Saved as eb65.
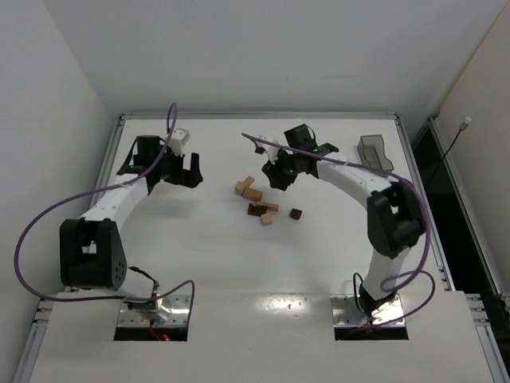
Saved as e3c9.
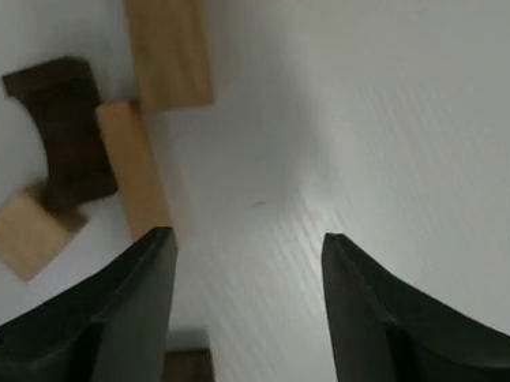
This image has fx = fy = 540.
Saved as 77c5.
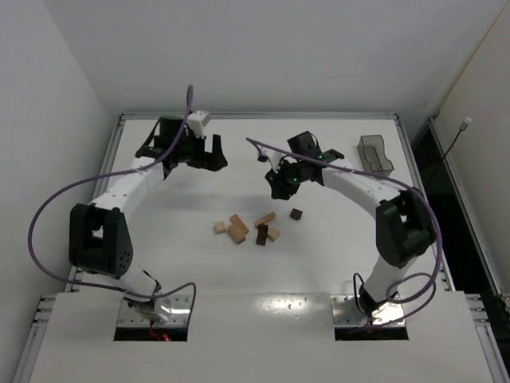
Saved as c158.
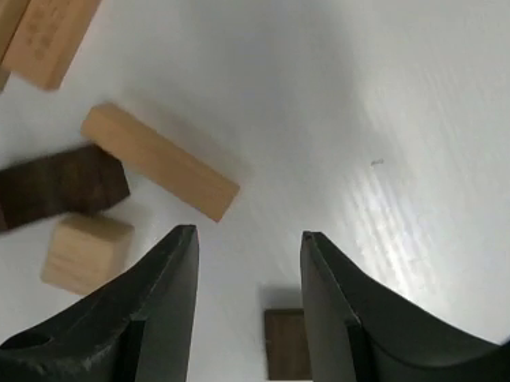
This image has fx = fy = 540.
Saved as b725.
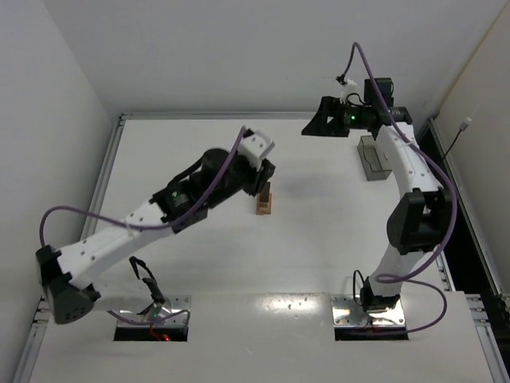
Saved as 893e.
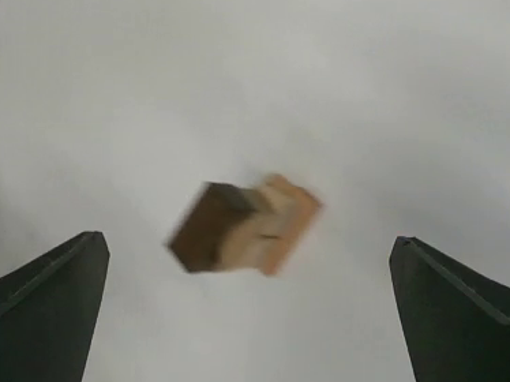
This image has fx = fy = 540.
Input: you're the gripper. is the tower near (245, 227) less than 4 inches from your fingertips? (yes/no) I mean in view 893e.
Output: no
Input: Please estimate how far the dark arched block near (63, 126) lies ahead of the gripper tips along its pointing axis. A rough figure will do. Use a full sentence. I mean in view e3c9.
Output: In the gripper's forward direction, the gap from the tips to the dark arched block near (63, 126) measures 3 inches.
